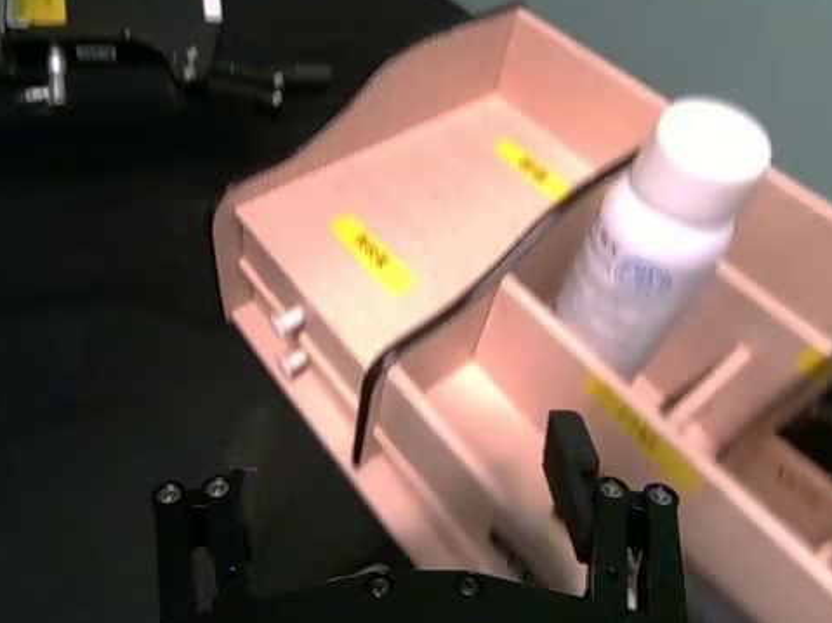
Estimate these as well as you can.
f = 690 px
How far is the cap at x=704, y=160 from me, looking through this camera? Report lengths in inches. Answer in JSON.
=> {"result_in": 8}
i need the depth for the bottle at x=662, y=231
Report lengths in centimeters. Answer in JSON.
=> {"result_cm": 22}
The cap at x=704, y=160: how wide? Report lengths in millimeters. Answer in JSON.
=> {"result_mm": 32}
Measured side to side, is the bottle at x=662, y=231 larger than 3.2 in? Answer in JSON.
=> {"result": false}
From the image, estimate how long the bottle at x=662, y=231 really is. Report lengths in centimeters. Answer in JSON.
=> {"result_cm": 10}
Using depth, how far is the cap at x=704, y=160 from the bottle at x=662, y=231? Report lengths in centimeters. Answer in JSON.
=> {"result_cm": 3}
